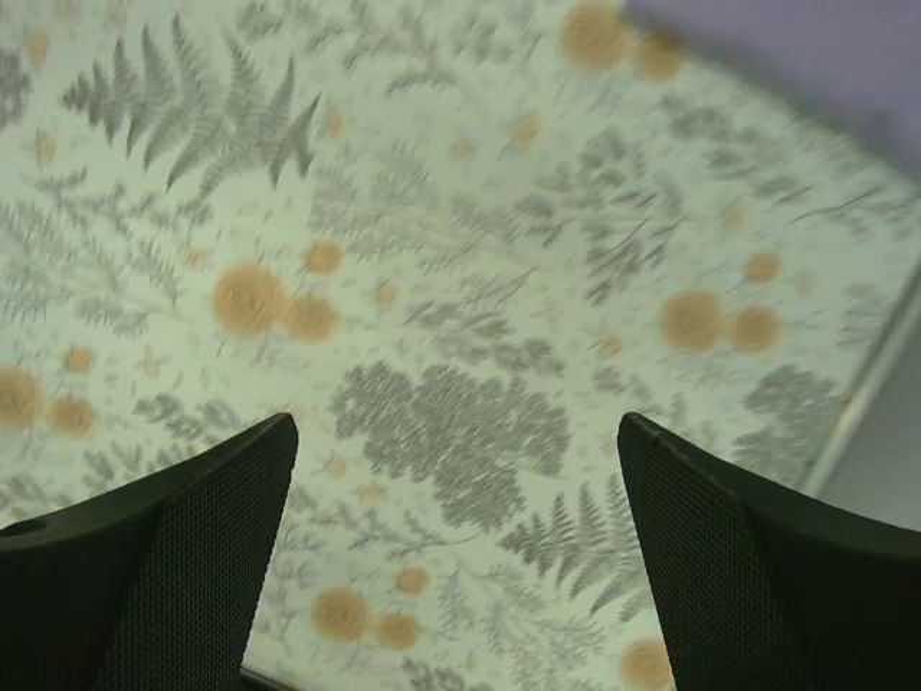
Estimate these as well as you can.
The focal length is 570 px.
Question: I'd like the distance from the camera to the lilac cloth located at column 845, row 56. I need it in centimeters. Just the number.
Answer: 33.4

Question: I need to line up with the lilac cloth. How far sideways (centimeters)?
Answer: right by 23.0

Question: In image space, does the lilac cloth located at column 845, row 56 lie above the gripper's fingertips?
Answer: yes

